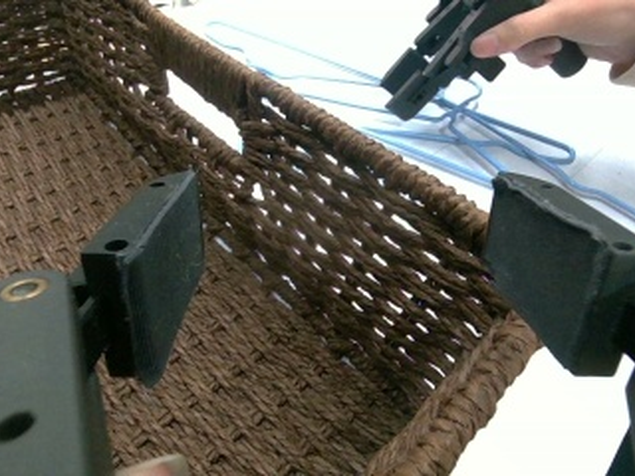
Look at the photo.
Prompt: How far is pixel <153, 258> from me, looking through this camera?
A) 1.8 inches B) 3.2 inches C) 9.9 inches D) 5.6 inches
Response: B)

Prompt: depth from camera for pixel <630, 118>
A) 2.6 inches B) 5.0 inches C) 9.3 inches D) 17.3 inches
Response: D)

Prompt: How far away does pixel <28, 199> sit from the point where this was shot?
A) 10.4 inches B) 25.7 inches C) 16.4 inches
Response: A)

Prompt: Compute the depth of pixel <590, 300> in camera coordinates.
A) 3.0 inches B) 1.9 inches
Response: A)

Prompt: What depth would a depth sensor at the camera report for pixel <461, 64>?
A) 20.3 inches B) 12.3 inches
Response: B)

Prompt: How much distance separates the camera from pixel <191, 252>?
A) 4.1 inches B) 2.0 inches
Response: A)

